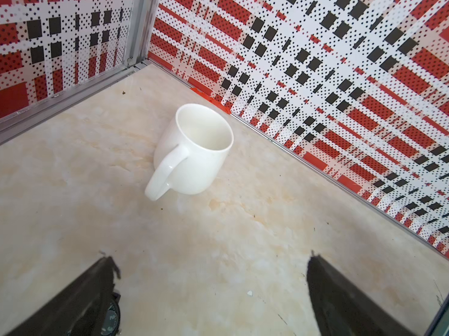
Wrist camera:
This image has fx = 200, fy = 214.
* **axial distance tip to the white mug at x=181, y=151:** 139 millimetres
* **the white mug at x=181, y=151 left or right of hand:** left
